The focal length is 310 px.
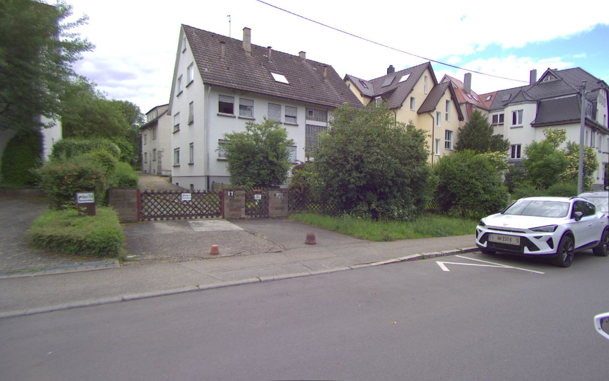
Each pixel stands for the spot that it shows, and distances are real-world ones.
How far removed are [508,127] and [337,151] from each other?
36.3 m

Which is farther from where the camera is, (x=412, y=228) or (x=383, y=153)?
(x=383, y=153)

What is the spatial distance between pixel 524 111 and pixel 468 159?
2933cm

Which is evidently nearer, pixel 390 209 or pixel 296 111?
pixel 390 209

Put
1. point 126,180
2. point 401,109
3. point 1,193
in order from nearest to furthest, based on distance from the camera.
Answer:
point 1,193, point 126,180, point 401,109

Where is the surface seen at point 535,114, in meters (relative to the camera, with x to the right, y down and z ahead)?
(26.60, -8.77, 36.28)

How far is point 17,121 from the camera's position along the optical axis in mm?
13280

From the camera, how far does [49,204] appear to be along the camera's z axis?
6.34m

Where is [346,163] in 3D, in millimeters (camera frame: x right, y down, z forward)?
(1527, -1091, 12073)

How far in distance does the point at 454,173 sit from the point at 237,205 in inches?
431

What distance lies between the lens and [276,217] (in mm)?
8077

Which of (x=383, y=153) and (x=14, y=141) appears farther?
(x=14, y=141)

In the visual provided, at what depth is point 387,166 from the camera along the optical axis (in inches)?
459

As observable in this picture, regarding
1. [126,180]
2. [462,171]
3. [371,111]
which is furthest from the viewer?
[462,171]

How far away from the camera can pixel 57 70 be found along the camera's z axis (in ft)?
47.7

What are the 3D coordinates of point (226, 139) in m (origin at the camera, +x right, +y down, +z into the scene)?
(-5.37, -3.39, 20.81)

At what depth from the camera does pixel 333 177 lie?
11.8m

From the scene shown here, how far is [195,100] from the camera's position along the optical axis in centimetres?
2127

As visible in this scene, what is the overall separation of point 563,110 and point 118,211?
145 feet

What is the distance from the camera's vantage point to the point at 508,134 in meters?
38.4

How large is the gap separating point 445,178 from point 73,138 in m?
15.7

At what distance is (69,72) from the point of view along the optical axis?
1351 cm

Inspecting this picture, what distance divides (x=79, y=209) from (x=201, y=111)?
49.8 ft
